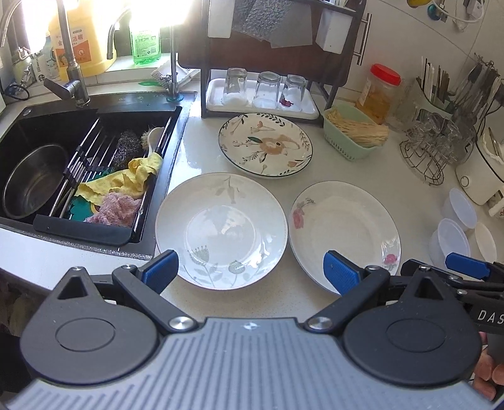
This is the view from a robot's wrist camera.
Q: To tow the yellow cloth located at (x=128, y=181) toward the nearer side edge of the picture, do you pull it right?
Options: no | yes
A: no
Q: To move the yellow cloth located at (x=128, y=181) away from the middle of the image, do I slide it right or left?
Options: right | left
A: left
